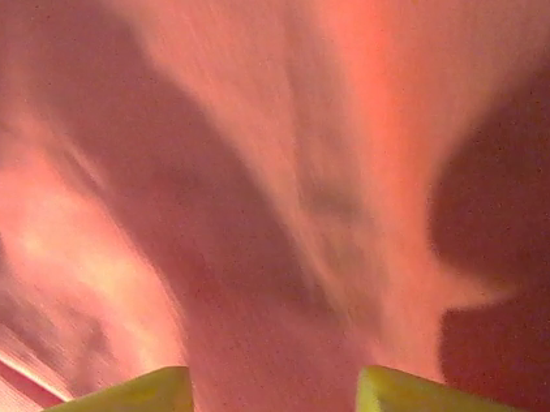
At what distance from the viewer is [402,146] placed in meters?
0.09

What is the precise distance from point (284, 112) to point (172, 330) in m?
0.06

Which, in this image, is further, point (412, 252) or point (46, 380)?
point (46, 380)

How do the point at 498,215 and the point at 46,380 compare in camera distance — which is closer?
the point at 498,215

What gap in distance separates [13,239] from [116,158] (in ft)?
0.16

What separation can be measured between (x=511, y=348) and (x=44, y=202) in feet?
0.39

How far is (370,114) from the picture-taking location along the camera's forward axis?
0.10 meters

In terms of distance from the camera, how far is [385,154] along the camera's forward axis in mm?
95

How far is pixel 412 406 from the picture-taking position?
74mm

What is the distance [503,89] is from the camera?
8.5 centimetres

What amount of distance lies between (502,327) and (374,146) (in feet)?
0.13

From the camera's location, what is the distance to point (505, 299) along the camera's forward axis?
9.0 centimetres

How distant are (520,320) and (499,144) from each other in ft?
0.10

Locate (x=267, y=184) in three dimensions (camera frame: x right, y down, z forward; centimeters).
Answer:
(-0.2, -0.5, 10.8)

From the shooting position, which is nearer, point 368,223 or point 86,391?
point 368,223

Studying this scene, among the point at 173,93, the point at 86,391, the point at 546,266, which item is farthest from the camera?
the point at 86,391

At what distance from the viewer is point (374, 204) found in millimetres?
98

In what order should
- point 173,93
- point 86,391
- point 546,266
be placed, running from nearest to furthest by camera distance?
point 546,266
point 173,93
point 86,391

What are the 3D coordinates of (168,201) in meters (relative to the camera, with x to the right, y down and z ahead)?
(-0.025, -0.001, 0.121)

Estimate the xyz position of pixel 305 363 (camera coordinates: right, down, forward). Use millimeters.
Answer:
(7, 34, 112)

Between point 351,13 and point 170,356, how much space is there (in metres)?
0.09

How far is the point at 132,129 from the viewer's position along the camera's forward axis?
0.400 feet

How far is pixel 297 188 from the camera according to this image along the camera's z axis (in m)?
0.10
